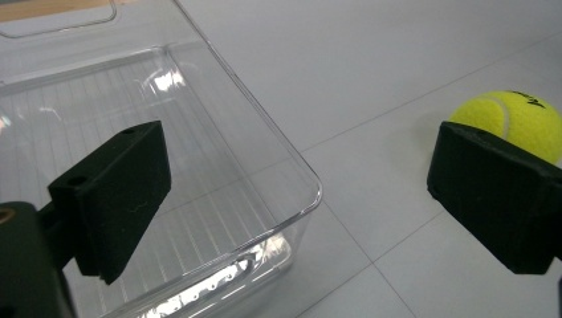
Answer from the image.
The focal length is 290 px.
How far is the point at <98, 118> from me, looking through this camera?
(1) 345 millimeters (2) 222 millimeters
(2)

Tell me how far into the scene the point at <309, 107> sits, measured from the camera.
(1) 149 millimeters (2) 88 millimeters (3) 252 millimeters
(3)

Is it the point at <320, 114> or the point at <359, 64> that's farther from the camera?
(1) the point at <320, 114> (2) the point at <359, 64>
(2)

